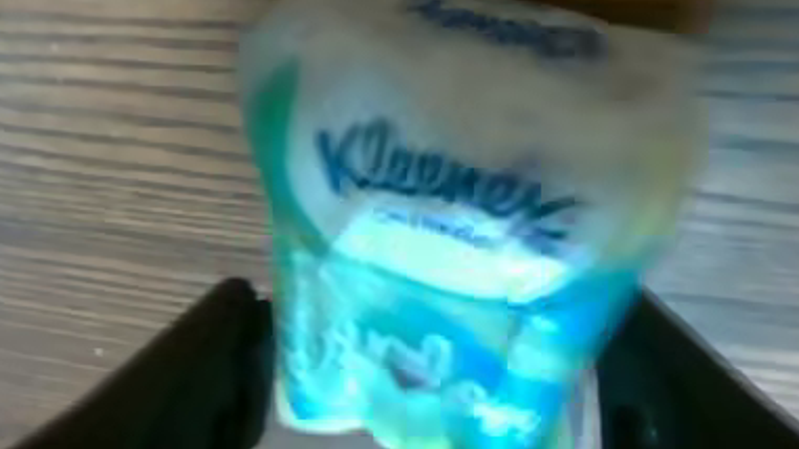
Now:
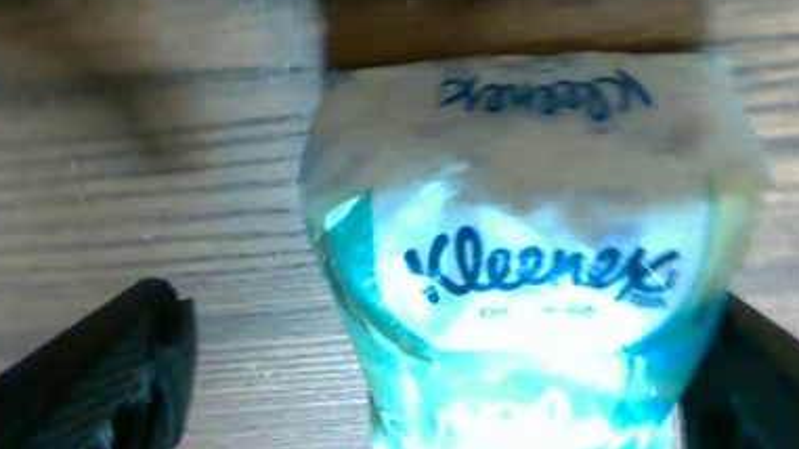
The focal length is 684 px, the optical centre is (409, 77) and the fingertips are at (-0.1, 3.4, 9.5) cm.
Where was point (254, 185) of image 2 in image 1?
[203, 95]
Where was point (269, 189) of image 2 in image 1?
[216, 102]
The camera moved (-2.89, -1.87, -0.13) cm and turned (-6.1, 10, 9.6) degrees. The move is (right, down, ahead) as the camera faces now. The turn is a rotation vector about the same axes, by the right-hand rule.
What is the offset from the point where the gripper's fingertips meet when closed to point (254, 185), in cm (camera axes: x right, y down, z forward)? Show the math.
Same point in image 1: (203, 95)
Lens distortion: small
With the camera's turn undone = (203, 95) rotated by (6.1, -10, -9.6) degrees = (65, 68)
Parallax in x = 65 - 254 = -189 px
Pixels from centre = 65 - 409 = -344 px
Depth = (focal length × move right - pixels from centre × move ahead) / parallax = (684 × (-2.89) - (-344) × (-0.13)) / (-189) = (-1976.76 - 44.72) / (-189) = -2021.48 / (-189) = 10.7 cm
Right of the camera = (x - centre x) × depth / focal length = (254 - 409) × 10.7 / 684 = -2.4 cm
Down from the camera = (y - centre y) × depth / focal length = (185 - 77) × 10.7 / 684 = 1.7 cm
Offset = (right, down, depth) - fingertips = (-2.4, 1.7, 10.7) - (-0.1, 3.4, 9.5) = (-2.3, -1.7, 1.2) cm
Is that point where the fingertips would close? no
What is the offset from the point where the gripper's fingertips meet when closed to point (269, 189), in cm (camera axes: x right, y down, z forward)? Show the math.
Same point in image 1: (216, 102)
Lens distortion: small
With the camera's turn undone = (216, 102) rotated by (6.1, -10, -9.6) degrees = (81, 73)
Parallax in x = 81 - 269 = -188 px
Pixels from centre = 81 - 409 = -328 px
Depth = (focal length × move right - pixels from centre × move ahead) / parallax = (684 × (-2.89) - (-328) × (-0.13)) / (-188) = (-1976.76 - 42.64) / (-188) = -2019.4 / (-188) = 10.7 cm
Right of the camera = (x - centre x) × depth / focal length = (269 - 409) × 10.7 / 684 = -2.2 cm
Down from the camera = (y - centre y) × depth / focal length = (189 - 77) × 10.7 / 684 = 1.8 cm
Offset = (right, down, depth) - fingertips = (-2.2, 1.8, 10.7) - (-0.1, 3.4, 9.5) = (-2.1, -1.6, 1.2) cm
Is that point where the fingertips would close? no
